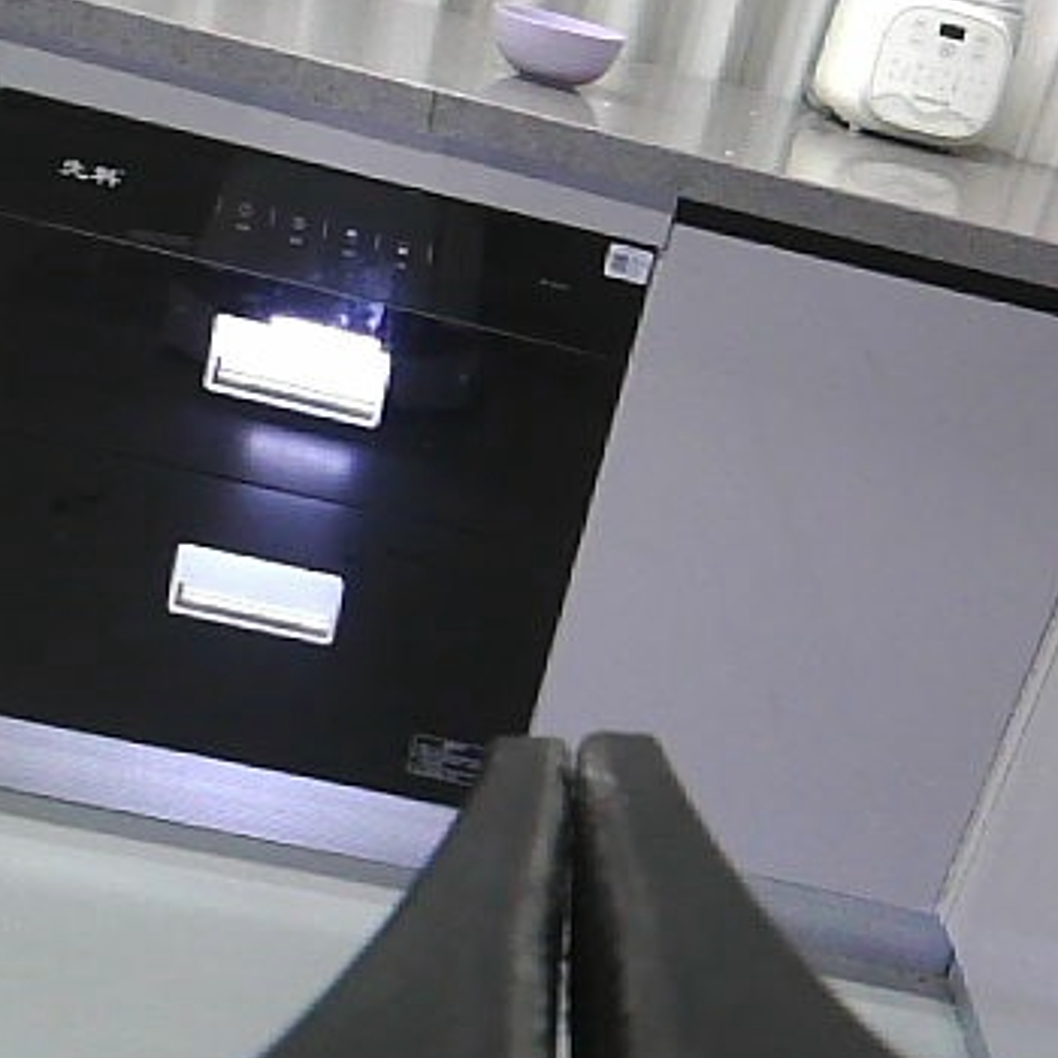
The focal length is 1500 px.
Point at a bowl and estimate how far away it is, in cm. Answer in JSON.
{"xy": [557, 49], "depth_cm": 144.3}
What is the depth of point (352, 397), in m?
1.42
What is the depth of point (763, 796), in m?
1.59
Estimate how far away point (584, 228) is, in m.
1.35
